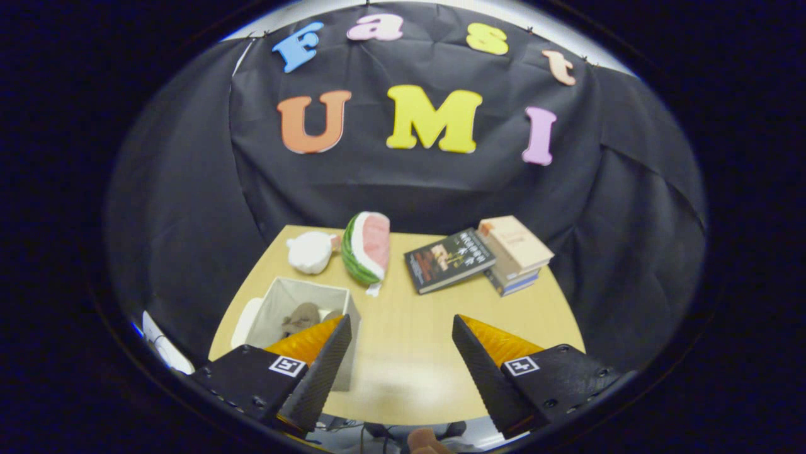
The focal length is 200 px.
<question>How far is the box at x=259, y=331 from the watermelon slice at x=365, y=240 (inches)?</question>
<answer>Approximately 16.9 in</answer>
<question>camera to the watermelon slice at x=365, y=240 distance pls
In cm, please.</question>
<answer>Approximately 60.6 cm</answer>
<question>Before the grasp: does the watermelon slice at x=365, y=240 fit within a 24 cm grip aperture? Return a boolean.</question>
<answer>True</answer>
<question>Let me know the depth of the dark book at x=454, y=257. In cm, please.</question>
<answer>Approximately 62.0 cm</answer>
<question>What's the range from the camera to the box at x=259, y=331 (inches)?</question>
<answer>Approximately 11.2 in</answer>
